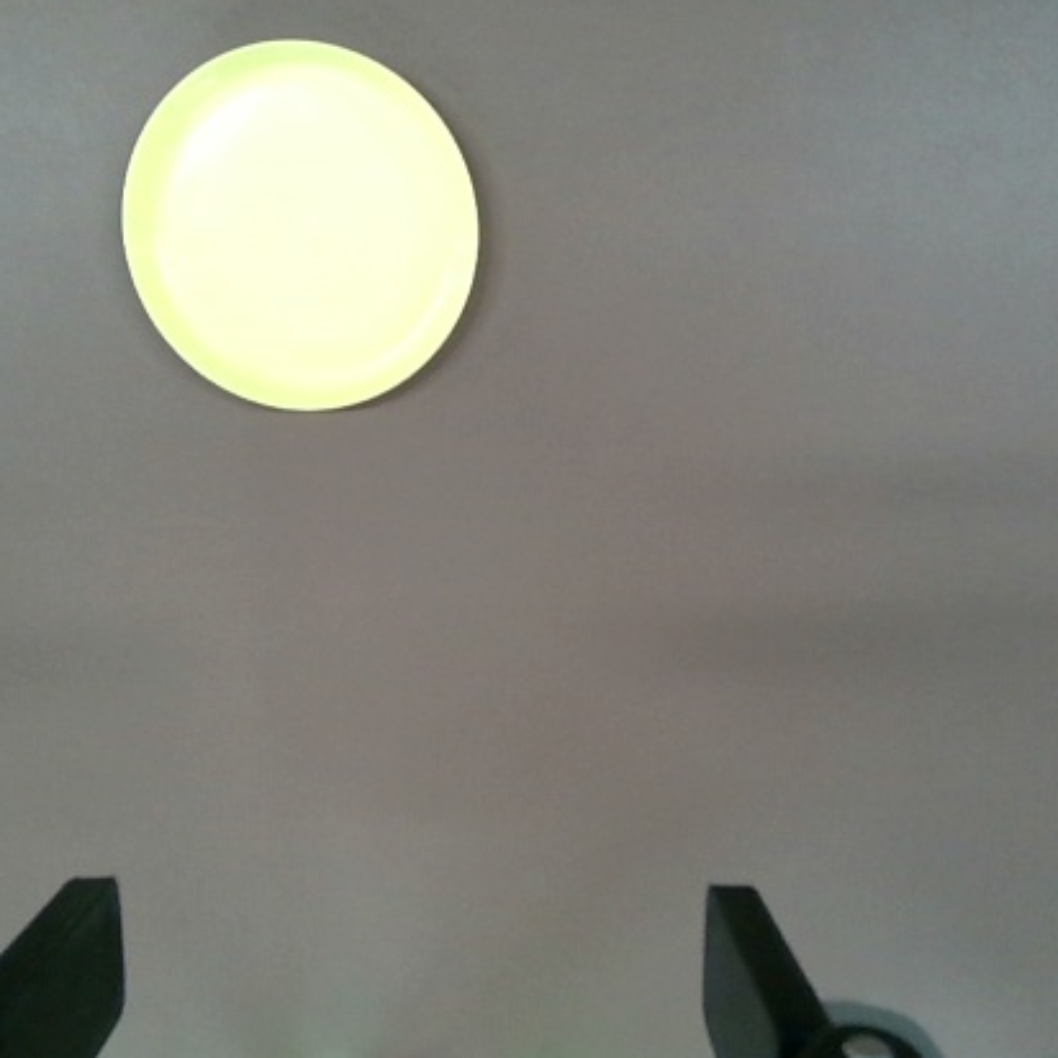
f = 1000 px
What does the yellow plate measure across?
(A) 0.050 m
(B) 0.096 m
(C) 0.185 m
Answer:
(C)
